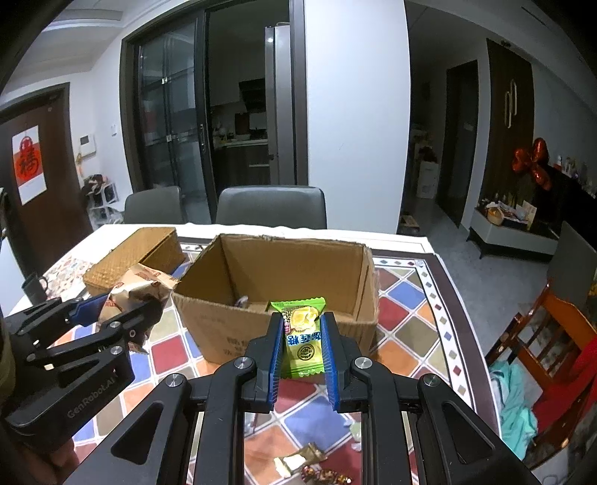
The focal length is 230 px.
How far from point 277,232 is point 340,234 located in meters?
0.185

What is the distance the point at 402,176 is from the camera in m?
1.235

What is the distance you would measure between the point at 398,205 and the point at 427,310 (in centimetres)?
110.0

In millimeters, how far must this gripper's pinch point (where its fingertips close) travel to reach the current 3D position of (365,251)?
203

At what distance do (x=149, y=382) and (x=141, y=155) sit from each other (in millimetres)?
2023

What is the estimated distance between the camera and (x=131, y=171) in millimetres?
1499

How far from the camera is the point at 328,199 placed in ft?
4.591

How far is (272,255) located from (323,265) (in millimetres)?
78

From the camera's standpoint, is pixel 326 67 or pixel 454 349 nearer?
pixel 454 349

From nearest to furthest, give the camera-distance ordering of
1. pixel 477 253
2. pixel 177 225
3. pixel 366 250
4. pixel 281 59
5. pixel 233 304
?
pixel 366 250
pixel 233 304
pixel 177 225
pixel 281 59
pixel 477 253

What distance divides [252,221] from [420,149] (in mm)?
3310

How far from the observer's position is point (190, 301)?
228mm

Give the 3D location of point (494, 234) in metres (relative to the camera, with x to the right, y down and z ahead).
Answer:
(1.787, -0.208, 1.579)

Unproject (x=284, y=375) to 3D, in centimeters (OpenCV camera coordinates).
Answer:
(-0.9, 5.9, 10.4)

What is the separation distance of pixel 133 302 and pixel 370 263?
0.846 feet

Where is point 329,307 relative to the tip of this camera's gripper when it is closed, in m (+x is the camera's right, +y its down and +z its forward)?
(0.046, 0.051, 0.260)

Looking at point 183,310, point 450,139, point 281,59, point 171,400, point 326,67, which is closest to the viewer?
point 171,400

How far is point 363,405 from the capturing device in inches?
2.37

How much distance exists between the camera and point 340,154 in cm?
123.6

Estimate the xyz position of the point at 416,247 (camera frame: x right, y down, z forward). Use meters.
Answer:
(0.323, -0.027, 0.595)

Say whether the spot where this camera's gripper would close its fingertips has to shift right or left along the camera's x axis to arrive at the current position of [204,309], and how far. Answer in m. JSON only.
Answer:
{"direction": "left", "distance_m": 0.106}

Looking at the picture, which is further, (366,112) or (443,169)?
(443,169)

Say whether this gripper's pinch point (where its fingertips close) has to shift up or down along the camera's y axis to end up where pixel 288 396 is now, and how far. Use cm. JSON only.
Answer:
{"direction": "down", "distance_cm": 15.5}

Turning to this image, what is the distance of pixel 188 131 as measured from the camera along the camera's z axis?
1.385 metres

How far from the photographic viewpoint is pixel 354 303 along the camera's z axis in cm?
37.4

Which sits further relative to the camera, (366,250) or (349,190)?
(349,190)

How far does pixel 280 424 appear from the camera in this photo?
24.0 cm
